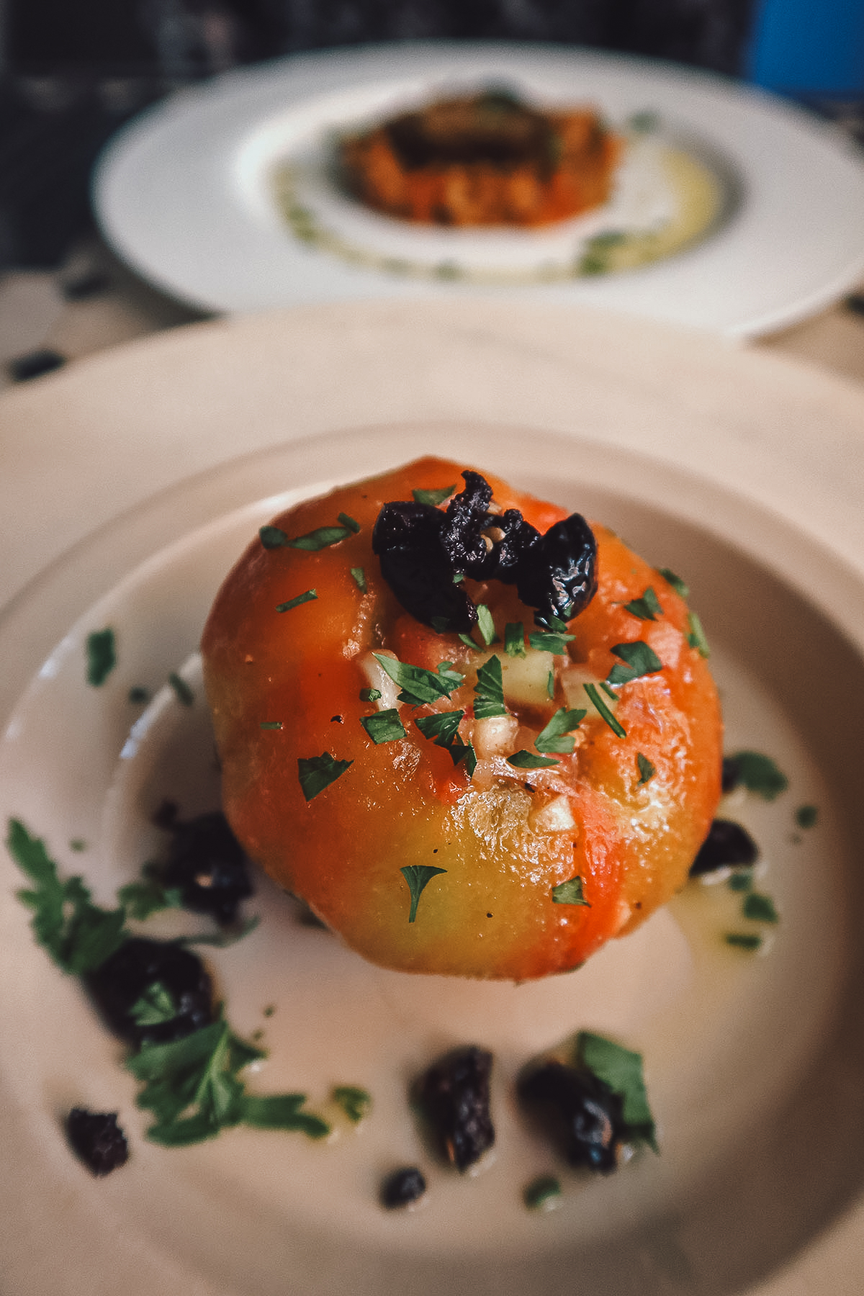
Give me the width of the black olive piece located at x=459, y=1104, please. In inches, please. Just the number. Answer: 0.4
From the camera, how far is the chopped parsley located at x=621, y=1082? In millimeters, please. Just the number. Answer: 173
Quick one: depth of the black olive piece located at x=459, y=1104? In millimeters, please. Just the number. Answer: 168
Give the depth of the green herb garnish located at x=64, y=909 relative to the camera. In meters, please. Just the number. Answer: 0.183
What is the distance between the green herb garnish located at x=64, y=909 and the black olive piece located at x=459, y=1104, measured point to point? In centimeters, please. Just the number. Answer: 6.3
